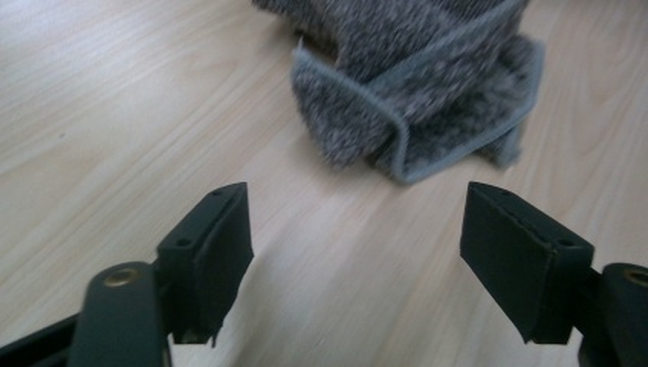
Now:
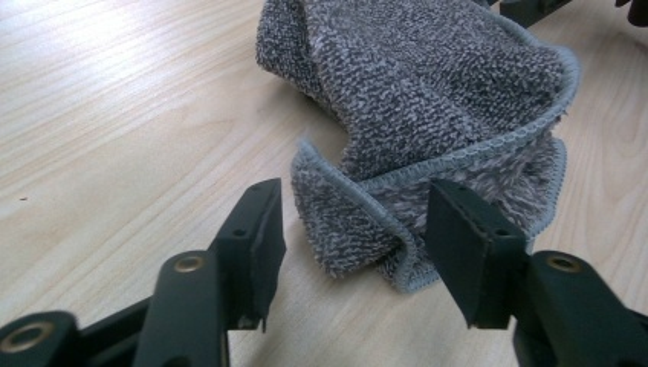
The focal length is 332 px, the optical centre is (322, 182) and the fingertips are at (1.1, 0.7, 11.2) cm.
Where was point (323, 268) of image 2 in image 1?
[327, 161]
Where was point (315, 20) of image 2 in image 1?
out of view
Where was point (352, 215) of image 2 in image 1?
[349, 109]
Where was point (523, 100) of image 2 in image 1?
out of view
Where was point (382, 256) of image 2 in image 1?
[379, 146]
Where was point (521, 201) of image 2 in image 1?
[501, 90]
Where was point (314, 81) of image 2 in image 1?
[305, 10]
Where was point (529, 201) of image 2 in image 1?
[508, 89]
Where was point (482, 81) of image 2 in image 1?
out of view
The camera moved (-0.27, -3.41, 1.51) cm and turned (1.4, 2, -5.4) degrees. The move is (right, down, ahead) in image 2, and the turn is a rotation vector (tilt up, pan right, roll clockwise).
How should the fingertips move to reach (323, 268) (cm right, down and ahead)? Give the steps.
Same point in image 1: (327, 161)
Lens distortion: small
With the camera's turn undone = (327, 161) rotated by (-1.4, -2, 5.4) degrees = (317, 169)
Shift in y = 169 − 268 = -99 px
Pixels from centre = 169 − 182 = -13 px
Depth = (focal length × move down − pixels from centre × move ahead) ÷ shift = (332 × (-3.41) − (-13) × 1.51) ÷ (-99) = (-1132.12 − (-19.63)) ÷ (-99) = -1112.49 ÷ (-99) = 11.2 cm
Right of the camera = (x − centre x) × depth ÷ focal length = (323 − 322) × 11.2 ÷ 332 = 0.0 cm
Down from the camera = (y − centre y) × depth ÷ focal length = (268 − 182) × 11.2 ÷ 332 = 2.9 cm
Offset = (right, down, depth) − fingertips = (0.0, 2.9, 11.2) − (1.1, 0.7, 11.2) = (-1.1, 2.2, 0.0) cm
Between the fingers? no
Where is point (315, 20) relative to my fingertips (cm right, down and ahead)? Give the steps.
Same point in image 1: out of view, so can't triangulate
Estimated depth ≈ 12.2 cm
Right of the camera = (x − centre x) × depth ÷ focal length = (315 − 322) × 12.2 ÷ 332 = -0.3 cm
Down from the camera = (y − centre y) × depth ÷ focal length = (20 − 182) × 12.2 ÷ 332 = -6.0 cm
Offset = (right, down, depth) − fingertips = (-0.3, -6.0, 12.2) − (1.1, 0.7, 11.2) = (-1.4, -6.7, 1.0) cm
Between the fingers? no
